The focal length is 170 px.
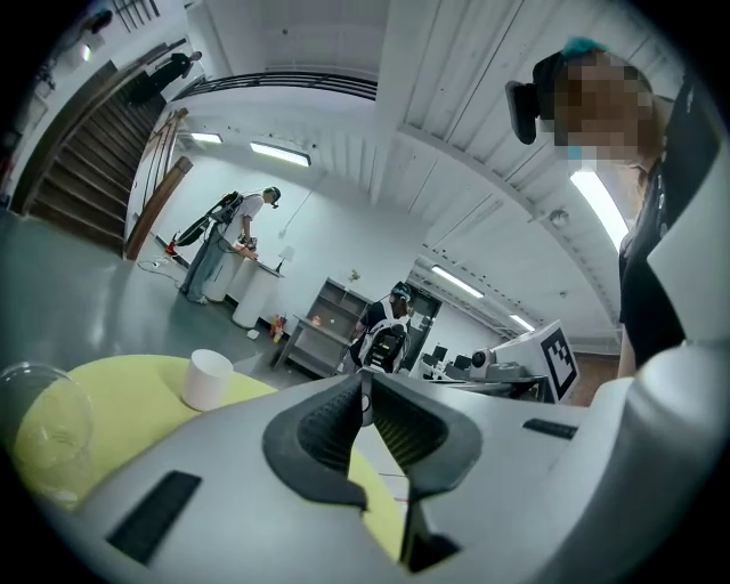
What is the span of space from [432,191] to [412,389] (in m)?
2.46

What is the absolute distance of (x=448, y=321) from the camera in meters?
4.25

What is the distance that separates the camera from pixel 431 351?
4156 millimetres

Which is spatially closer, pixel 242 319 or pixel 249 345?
pixel 249 345

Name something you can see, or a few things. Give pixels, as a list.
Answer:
- white bowl (208, 380)
- glass bowl (47, 429)

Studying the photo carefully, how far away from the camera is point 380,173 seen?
72.05 inches

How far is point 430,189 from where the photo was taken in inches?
76.60

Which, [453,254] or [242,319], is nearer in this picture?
[242,319]

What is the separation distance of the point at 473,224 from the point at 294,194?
271.0 cm

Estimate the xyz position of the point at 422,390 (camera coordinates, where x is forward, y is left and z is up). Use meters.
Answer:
(0.080, -0.030, -0.051)

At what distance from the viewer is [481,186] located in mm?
1323

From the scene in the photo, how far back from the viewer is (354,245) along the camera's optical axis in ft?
7.77

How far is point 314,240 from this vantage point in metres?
2.34

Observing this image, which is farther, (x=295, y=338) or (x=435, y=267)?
(x=435, y=267)

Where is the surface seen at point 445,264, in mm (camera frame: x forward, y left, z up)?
(3187, -1595, 554)

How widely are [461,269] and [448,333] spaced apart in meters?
1.86

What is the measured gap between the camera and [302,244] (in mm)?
2315

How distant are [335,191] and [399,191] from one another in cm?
99.9
